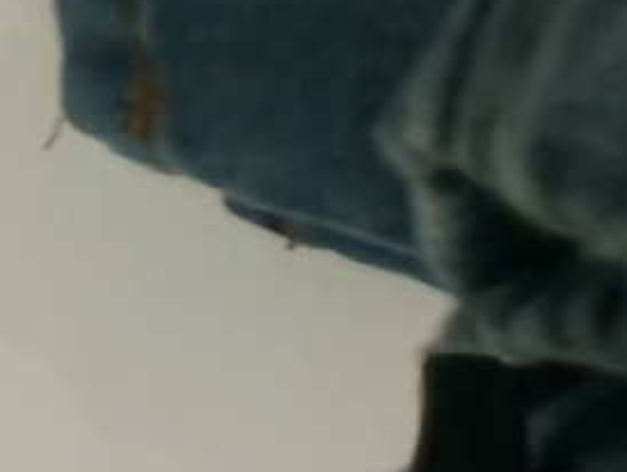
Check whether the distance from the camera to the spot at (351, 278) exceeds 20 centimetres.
Yes
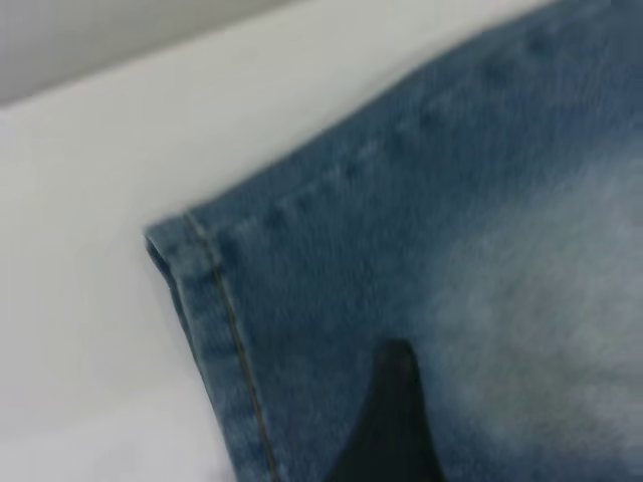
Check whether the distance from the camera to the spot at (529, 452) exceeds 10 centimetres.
Yes
